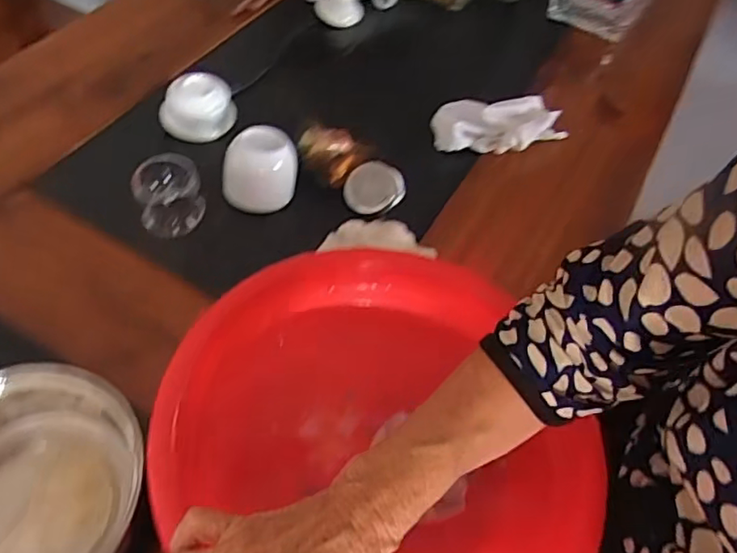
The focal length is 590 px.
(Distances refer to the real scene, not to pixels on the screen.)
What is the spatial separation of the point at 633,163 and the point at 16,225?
73.4 centimetres

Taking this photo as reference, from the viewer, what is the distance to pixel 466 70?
3.058ft

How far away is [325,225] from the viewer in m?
0.658

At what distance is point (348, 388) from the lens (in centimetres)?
49.7

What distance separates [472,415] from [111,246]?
41.7 cm

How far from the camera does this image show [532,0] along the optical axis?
3.075 feet

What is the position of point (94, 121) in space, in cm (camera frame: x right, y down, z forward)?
(-33.2, -18.8, 70.3)

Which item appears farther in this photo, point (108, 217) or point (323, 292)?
point (108, 217)

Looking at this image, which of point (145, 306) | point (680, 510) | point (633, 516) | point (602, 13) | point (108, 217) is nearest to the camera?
point (680, 510)

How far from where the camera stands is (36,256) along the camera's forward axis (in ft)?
1.821

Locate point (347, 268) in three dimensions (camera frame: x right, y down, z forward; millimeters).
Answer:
(-18, -7, 498)

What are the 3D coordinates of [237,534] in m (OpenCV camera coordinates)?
(-0.070, 0.136, 0.310)

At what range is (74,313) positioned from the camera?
0.536 meters

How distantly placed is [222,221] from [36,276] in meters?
0.185

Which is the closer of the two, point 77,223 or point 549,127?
point 77,223

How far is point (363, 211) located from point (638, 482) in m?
0.374

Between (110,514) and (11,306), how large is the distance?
235mm

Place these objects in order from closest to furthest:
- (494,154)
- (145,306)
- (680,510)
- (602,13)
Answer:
(680,510), (145,306), (494,154), (602,13)

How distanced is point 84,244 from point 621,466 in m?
0.515

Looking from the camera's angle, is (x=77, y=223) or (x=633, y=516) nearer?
(x=633, y=516)

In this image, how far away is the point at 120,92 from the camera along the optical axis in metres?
0.732

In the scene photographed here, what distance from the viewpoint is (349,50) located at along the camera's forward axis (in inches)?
35.30

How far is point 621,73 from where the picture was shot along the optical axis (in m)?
0.880
